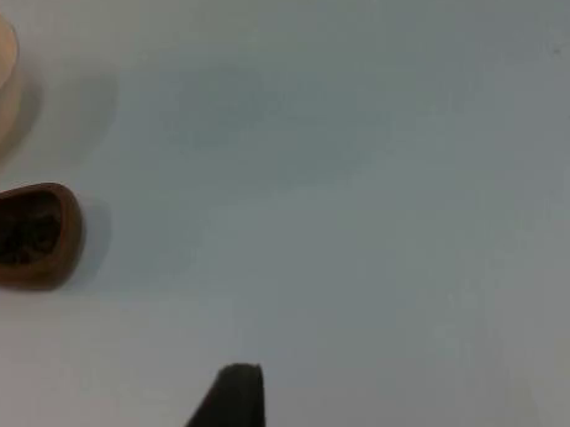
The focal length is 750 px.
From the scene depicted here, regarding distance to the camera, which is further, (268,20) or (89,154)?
(268,20)

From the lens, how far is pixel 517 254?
0.47m

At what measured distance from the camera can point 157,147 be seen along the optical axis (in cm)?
55.1

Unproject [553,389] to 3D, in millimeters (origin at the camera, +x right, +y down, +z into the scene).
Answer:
(147, 96, 412)

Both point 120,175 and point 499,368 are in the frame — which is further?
point 120,175

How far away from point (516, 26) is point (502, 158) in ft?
0.51

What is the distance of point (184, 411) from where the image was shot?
0.42 metres

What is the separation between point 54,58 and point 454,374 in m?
0.41

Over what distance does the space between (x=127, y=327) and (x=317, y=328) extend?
11.4 centimetres

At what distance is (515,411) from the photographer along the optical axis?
0.41 m

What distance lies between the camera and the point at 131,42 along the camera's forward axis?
63.2cm

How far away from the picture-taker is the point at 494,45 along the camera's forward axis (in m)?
0.61

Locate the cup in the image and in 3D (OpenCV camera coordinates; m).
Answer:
(8, 236), at (-0.168, 0.014, 0.463)

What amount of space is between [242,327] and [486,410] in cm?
14.6

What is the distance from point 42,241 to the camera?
464mm

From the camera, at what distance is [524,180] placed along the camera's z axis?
0.51m

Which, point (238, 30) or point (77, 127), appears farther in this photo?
point (238, 30)

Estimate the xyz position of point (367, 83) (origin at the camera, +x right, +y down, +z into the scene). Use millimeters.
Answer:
(64, -102, 586)
